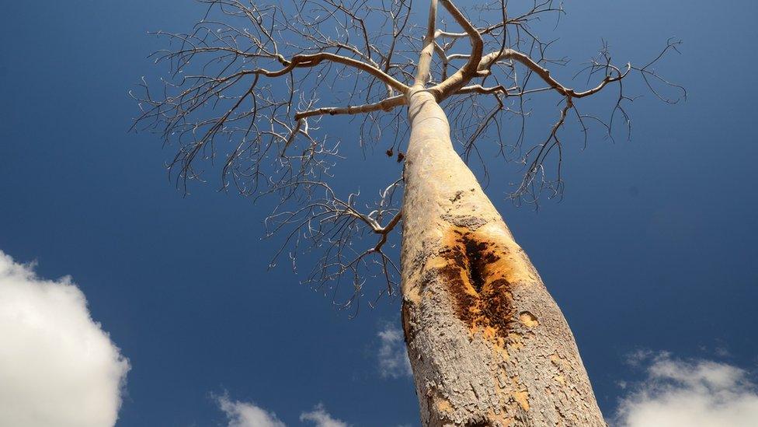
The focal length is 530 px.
How much distance separates the camera from the tree trunk? Roughly is fine. Spell it out.
two hundred eighty-five centimetres
Report the depth value at the spot at pixel column 465, row 300. Roughly is fine. Spell it out.
two hundred eighty-four centimetres
The spot at pixel column 530, row 338 — depth? Roughly is fine. Spell it out.
two hundred fifty-nine centimetres
